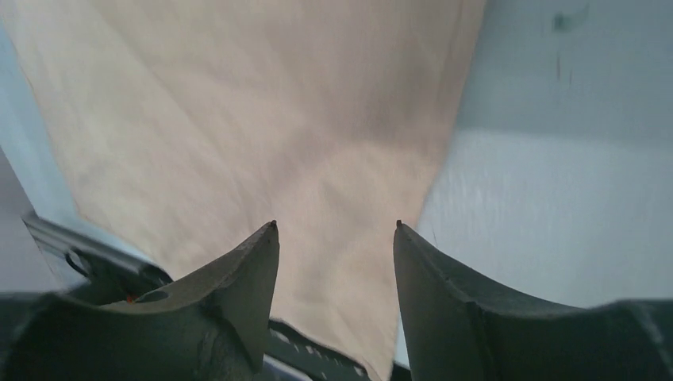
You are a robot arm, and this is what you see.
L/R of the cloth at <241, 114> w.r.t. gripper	Left.
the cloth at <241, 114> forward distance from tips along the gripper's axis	12 cm.
